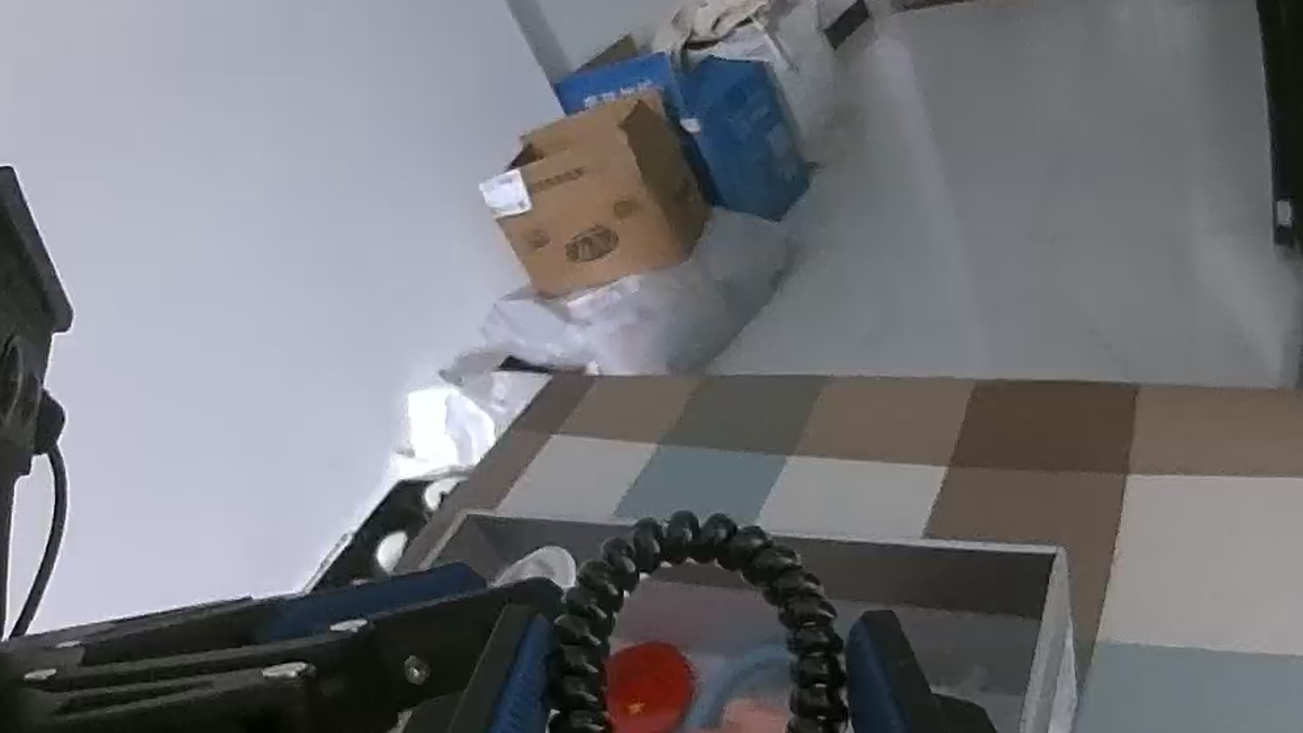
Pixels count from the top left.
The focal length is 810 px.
In image coordinates, must the box located at <598, 198> move up or down to reach the red disc located at <649, 677>? -> down
The box located at <598, 198> stays put while the red disc located at <649, 677> is moved to it. Is that move closer to the camera or farther from the camera? -> farther
In terms of width, is the box located at <598, 198> larger than 19 cm? -> yes
